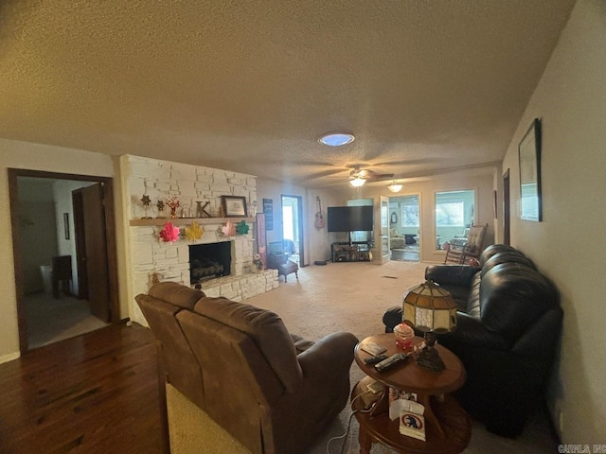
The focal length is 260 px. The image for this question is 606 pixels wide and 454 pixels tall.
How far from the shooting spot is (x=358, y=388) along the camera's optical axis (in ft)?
5.14

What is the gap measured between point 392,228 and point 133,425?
37.3 ft

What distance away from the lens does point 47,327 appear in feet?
11.5

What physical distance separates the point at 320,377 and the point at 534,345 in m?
1.20

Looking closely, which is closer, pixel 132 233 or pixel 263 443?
pixel 263 443

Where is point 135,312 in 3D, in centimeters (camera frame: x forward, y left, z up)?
(365, 234, -120)

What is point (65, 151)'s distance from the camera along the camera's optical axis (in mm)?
3156

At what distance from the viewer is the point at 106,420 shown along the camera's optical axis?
185 cm

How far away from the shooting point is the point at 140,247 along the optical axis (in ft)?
11.7

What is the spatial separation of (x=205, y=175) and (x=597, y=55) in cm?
436

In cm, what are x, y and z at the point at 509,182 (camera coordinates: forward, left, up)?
(362, -287, 62)

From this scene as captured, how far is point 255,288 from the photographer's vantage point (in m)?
4.77

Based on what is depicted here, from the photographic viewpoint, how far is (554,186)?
1.60 m

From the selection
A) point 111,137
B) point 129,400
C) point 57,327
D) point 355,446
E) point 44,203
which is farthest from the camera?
point 44,203

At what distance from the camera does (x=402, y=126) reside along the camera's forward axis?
8.76ft

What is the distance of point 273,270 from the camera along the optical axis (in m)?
5.32

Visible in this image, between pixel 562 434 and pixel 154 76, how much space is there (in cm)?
318

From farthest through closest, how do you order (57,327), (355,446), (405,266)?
(405,266) > (57,327) > (355,446)

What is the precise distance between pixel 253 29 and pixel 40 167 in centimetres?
323

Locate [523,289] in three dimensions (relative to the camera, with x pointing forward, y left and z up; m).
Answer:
(1.54, -1.30, -0.37)

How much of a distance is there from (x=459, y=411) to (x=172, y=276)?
3735 mm

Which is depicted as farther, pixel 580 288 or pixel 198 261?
pixel 198 261
